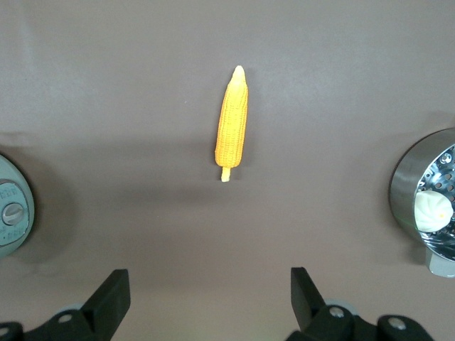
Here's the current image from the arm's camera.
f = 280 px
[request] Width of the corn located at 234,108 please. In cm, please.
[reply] 4.8
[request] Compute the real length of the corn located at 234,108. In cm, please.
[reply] 20.7
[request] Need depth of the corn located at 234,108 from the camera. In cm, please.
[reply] 47.4
